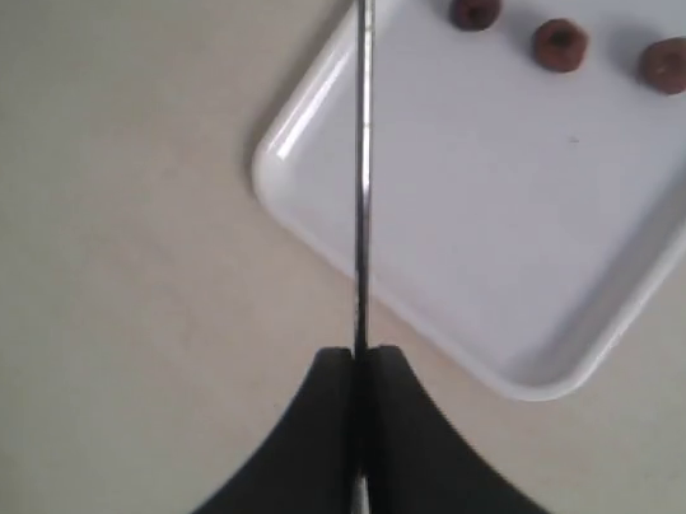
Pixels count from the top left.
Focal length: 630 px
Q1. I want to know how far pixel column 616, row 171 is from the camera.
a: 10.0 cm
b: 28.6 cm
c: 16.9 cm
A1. b

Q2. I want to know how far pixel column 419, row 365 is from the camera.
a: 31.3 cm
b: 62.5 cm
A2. a

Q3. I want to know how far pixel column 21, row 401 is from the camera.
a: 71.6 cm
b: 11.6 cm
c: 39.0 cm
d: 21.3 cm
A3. c

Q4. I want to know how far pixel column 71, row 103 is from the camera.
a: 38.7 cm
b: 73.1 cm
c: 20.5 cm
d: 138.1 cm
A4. a

